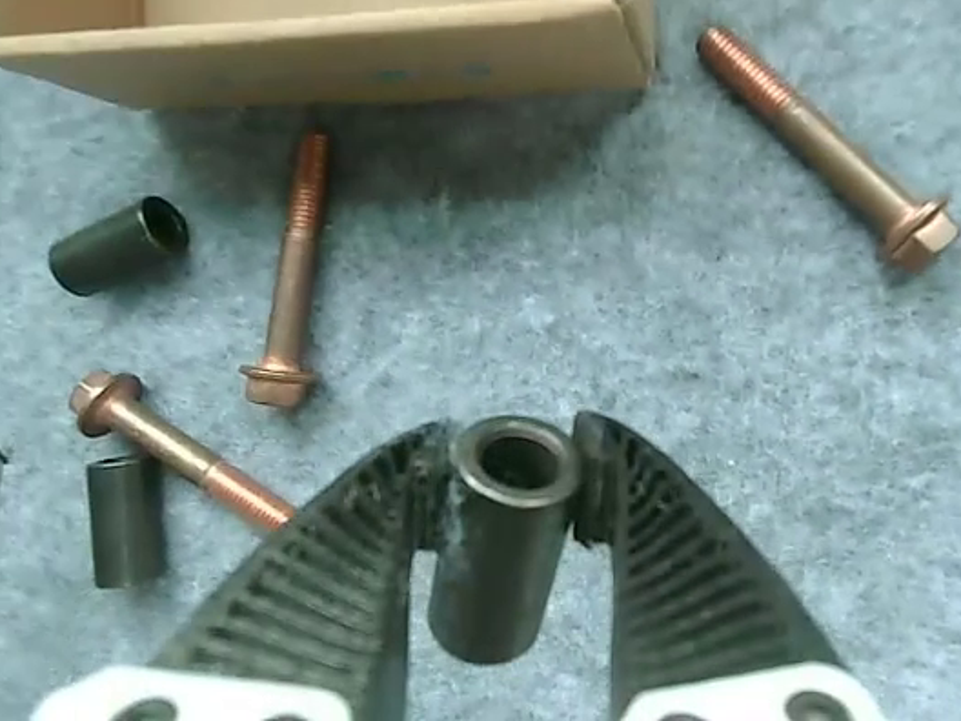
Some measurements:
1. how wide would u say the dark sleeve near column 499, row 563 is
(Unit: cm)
1.7 cm.
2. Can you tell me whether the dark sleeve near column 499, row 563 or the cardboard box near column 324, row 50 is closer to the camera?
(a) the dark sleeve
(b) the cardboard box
(a)
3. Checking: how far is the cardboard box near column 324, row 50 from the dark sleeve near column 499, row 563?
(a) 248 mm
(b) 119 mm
(b)
